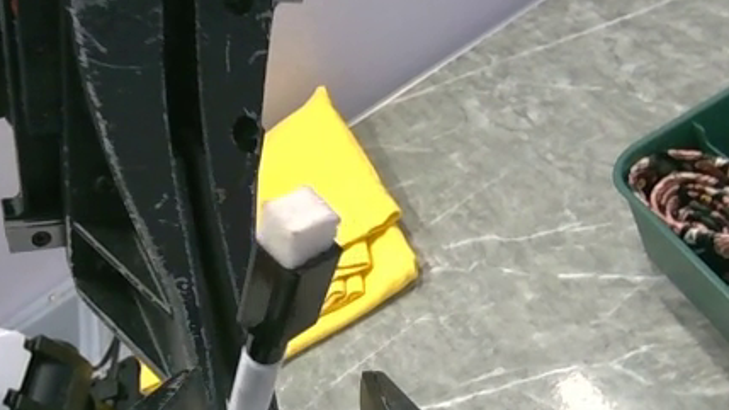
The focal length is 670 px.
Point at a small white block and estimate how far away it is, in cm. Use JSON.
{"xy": [299, 225], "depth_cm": 11.2}
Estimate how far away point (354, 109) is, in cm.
77.7
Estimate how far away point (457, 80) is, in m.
0.684
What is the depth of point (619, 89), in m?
0.570
